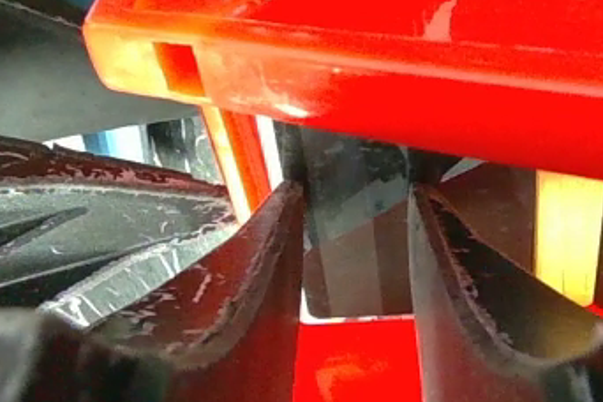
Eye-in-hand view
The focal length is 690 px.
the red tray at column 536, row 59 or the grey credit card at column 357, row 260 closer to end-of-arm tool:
grey credit card
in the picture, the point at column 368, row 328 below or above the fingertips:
below
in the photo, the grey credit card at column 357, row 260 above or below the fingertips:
below
